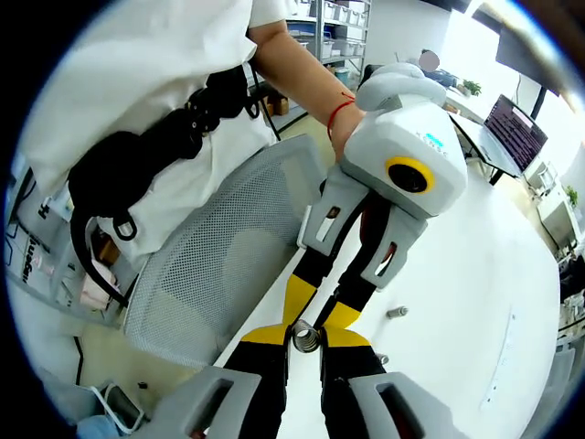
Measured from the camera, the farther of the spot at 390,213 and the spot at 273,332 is the spot at 390,213.
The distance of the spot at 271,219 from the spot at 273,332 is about 25.7 cm.
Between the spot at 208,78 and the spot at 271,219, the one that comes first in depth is the spot at 208,78.
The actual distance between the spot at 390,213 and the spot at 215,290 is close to 26.5 cm.
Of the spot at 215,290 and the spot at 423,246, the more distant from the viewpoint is the spot at 423,246.
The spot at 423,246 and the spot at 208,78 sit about 44.2 cm from each other.
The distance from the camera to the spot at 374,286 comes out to 12.4 cm.
